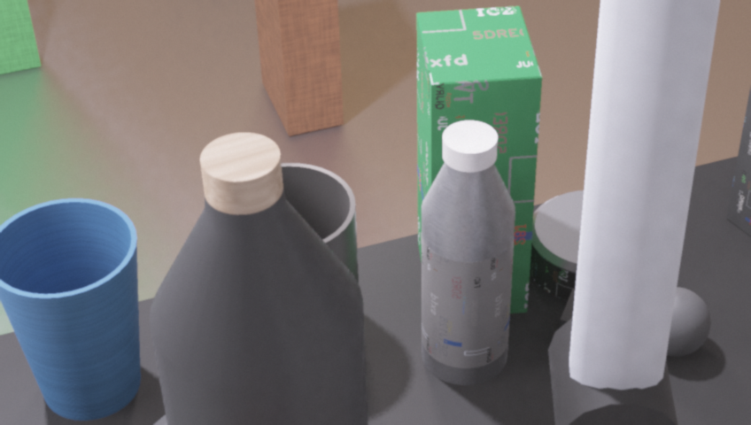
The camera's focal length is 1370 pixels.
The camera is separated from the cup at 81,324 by 76.6cm.
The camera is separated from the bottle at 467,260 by 77.8cm.
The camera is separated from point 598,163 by 59.5cm.
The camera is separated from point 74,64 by 274.1cm.
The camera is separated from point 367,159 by 247.9cm.
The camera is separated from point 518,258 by 86.0cm.
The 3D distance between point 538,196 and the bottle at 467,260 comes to 162.7cm.
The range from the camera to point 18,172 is 247.5cm.
